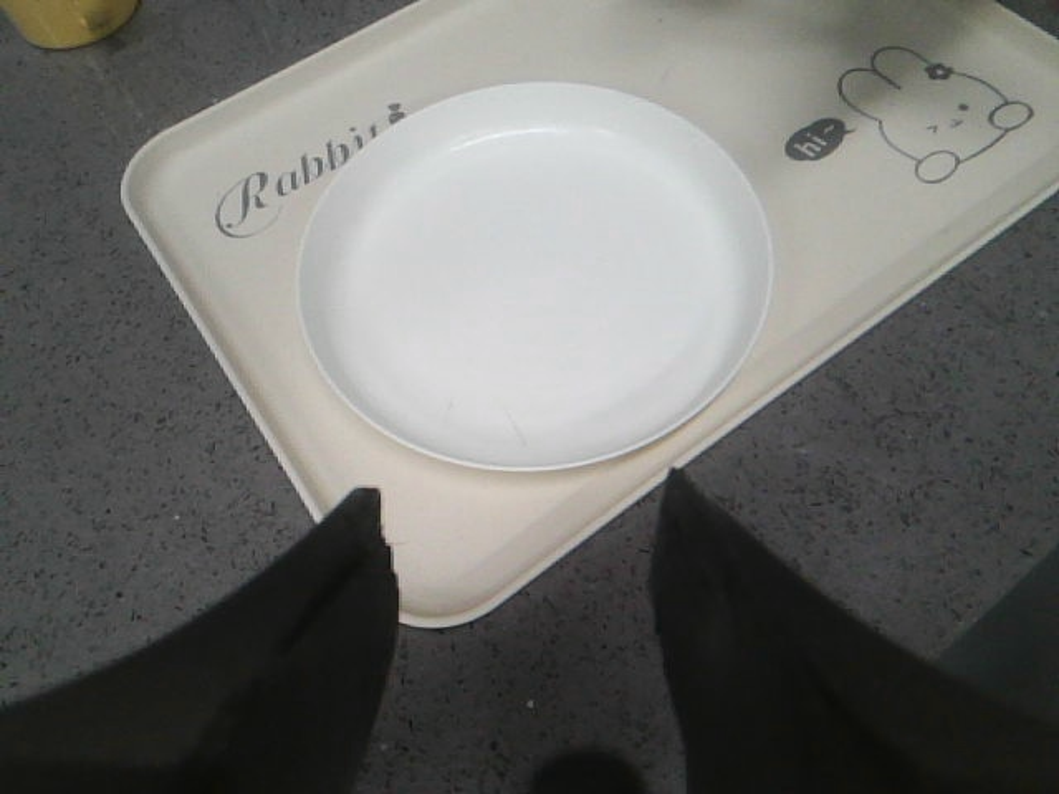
The tray near (x=824, y=95) lands on which side, left or right, if the image is flipped side-to-side?
Answer: left
Would a gripper starting at the left edge of the image have less or more risk of hitting the tray near (x=824, y=95) than one at the right edge?
Answer: less
